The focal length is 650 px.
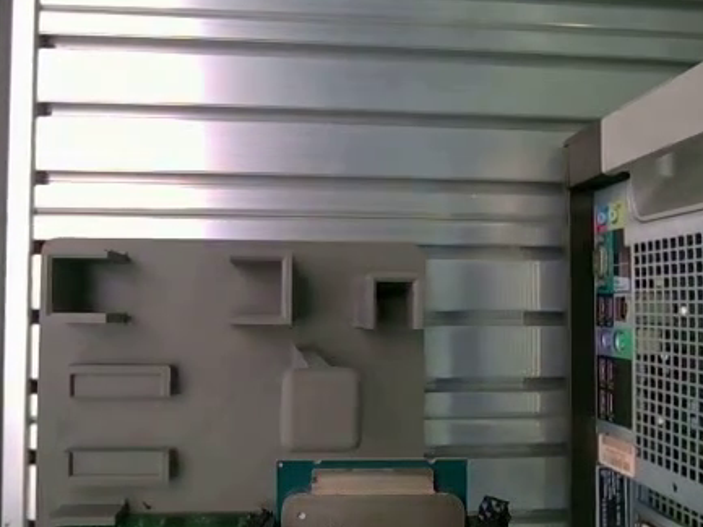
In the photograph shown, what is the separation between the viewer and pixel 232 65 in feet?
1.250

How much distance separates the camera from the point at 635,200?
340 mm

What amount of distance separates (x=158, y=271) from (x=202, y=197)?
1.98 inches

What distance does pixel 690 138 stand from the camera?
27.1 centimetres

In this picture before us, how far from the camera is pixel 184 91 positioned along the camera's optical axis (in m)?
0.377

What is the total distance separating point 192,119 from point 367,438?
0.212 meters

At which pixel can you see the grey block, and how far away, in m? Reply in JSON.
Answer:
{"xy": [189, 424], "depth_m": 0.358}

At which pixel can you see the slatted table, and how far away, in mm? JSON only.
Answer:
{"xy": [302, 51], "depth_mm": 386}

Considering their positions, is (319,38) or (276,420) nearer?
(276,420)

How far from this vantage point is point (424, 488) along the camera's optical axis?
14.9 cm

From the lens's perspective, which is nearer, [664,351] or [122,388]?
[664,351]

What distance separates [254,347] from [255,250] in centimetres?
6.4

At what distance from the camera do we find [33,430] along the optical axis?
13.95 inches

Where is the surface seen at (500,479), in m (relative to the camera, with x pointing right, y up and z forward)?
(0.089, -0.130, 0.383)

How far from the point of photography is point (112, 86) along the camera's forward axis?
37.3cm

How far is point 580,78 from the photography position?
404 millimetres

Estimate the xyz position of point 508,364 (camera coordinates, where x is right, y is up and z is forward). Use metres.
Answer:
(0.094, -0.061, 0.388)

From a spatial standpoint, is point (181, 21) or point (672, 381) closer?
point (672, 381)

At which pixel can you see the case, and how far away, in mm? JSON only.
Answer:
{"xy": [700, 375], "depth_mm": 285}
